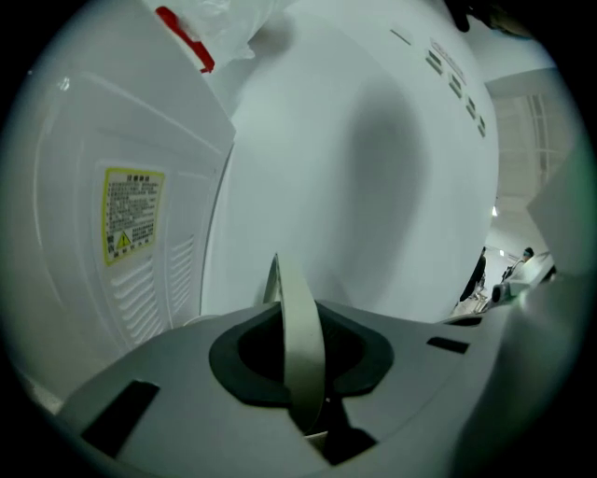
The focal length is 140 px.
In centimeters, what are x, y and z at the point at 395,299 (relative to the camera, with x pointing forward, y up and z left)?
(33.6, -17.9, -27.5)

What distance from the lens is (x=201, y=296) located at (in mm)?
263

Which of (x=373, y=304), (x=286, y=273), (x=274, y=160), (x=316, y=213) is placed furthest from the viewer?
(x=373, y=304)

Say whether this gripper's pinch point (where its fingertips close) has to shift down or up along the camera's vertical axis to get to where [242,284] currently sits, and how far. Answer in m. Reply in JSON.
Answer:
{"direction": "down", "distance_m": 0.042}

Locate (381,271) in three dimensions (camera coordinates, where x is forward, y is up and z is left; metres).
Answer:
(0.296, -0.081, -0.192)

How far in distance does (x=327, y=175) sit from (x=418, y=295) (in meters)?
0.467

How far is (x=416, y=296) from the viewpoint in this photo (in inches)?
13.91

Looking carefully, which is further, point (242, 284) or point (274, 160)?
point (242, 284)

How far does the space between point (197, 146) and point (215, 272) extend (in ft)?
0.722

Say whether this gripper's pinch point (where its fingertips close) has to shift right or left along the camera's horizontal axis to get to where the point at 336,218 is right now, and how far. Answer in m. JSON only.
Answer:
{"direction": "right", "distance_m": 0.060}

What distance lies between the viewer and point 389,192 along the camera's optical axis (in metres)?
0.246

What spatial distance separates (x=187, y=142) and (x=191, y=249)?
154 mm

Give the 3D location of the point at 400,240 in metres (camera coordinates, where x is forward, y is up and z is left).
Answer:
(0.281, -0.009, -0.234)

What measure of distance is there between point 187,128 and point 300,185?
0.172 meters

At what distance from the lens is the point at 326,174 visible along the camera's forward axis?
0.223 m

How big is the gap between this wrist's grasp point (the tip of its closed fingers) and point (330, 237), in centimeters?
16.3

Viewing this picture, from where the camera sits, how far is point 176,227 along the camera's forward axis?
0.137 m

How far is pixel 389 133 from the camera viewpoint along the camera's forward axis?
0.212m

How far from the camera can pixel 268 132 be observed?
19.2 cm

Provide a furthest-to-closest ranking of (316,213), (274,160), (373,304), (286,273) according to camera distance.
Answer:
1. (373,304)
2. (316,213)
3. (274,160)
4. (286,273)

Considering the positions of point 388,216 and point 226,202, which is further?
point 388,216

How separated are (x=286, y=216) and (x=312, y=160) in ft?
0.336

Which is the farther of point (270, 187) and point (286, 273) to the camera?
point (270, 187)

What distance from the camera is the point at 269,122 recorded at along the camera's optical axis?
0.188m

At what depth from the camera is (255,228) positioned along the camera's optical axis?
23.5 cm

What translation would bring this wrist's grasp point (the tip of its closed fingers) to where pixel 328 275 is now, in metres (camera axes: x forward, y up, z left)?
(0.169, -0.027, -0.054)

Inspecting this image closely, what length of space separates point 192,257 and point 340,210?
10.46 inches
